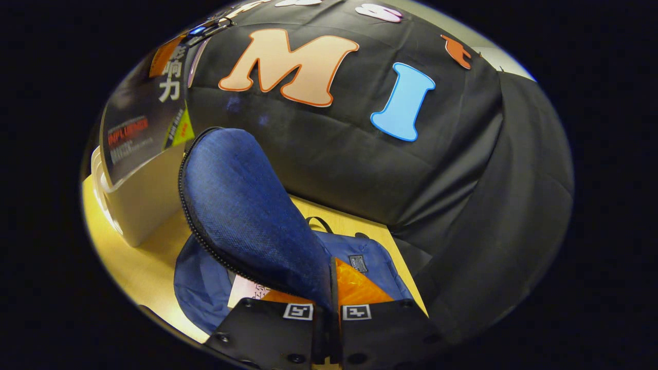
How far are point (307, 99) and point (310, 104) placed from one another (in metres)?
0.019

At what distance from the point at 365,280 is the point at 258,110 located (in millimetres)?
536

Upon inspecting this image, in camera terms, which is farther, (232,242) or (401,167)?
(401,167)

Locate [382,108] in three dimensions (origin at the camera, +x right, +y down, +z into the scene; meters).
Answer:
(0.161, -0.283, 0.435)

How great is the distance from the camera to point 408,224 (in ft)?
2.182

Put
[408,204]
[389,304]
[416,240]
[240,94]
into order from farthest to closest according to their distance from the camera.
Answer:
[416,240] > [408,204] > [240,94] > [389,304]

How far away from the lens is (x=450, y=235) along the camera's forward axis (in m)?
0.676

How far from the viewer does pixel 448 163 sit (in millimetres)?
538

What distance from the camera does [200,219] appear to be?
0.063m

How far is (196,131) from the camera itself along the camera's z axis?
1.427 feet

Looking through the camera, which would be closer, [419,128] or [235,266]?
[235,266]

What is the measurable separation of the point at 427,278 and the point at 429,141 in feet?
2.651

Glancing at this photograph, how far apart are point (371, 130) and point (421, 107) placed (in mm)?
215

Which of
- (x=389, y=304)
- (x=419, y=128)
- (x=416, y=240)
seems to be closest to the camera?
(x=389, y=304)

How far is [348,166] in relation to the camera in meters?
0.521

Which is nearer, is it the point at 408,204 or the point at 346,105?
the point at 346,105

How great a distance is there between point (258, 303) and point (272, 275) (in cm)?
2.2

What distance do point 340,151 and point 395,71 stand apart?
373 millimetres

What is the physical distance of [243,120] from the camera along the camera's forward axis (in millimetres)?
434

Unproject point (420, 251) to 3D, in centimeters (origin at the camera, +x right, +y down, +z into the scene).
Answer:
(48.0, 37.0, 72.9)

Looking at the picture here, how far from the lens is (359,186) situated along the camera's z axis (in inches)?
21.94

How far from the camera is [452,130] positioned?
1.559 feet

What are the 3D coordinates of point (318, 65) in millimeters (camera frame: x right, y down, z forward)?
(-34, -415, 353)
